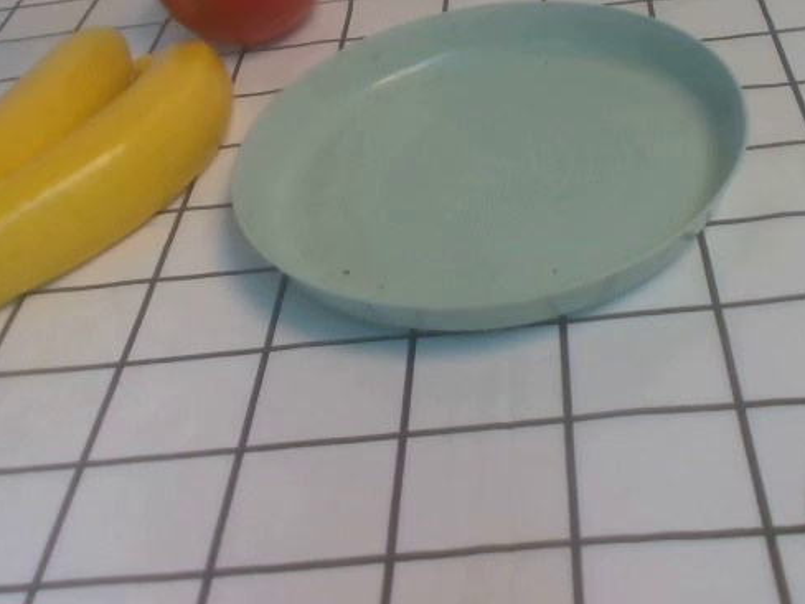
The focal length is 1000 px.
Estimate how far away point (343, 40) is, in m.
0.494
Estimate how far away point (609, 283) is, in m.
0.323
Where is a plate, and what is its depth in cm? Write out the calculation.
Pixel: (494, 165)
Edge pixels: (237, 215), (744, 119)
Apparent size = sqrt((744 - 237)**2 + (215 - 119)**2) = 516 px
Real size ~ 19.1 cm
Distance = focal length * real size / apparent size = 1000 * 19.1 / 516 = 37.0 cm
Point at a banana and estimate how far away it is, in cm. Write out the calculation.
Pixel: (94, 187)
Edge pixels: (67, 135), (139, 225)
Apparent size = sqrt((139 - 67)**2 + (225 - 135)**2) = 115 px
Real size ~ 4.2 cm
Distance = focal length * real size / apparent size = 1000 * 4.2 / 115 = 36.5 cm
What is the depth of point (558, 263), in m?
0.348
